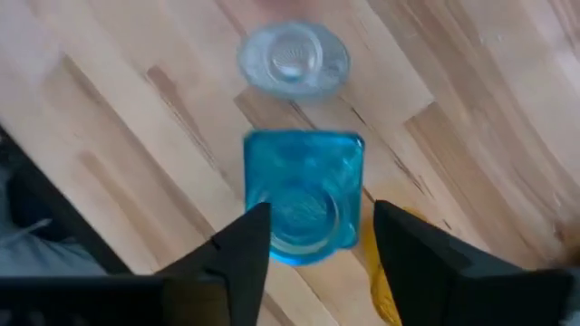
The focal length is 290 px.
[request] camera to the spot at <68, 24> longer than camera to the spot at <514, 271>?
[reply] Yes.
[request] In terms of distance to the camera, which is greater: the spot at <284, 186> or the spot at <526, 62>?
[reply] spot at <526, 62>
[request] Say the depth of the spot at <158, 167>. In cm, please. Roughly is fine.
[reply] 26
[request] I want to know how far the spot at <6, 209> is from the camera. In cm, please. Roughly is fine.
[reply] 26
